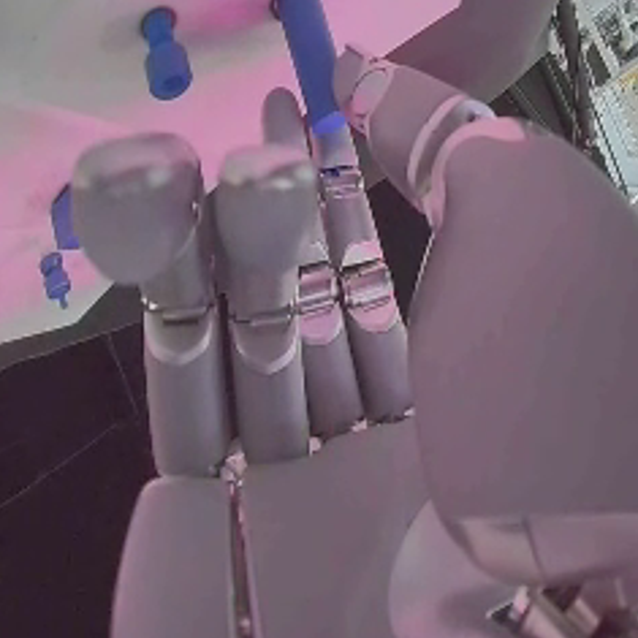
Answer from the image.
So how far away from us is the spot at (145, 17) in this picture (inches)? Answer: Approx. 3.7 in
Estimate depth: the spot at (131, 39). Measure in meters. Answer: Approx. 0.100 m
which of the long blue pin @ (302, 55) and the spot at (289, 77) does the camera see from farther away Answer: The spot at (289, 77)
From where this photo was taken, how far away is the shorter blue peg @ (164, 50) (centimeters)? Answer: Approx. 9.3 cm
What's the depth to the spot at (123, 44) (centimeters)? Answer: Approx. 10.0 cm
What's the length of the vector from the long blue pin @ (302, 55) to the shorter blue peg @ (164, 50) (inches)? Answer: Approx. 1.8 in
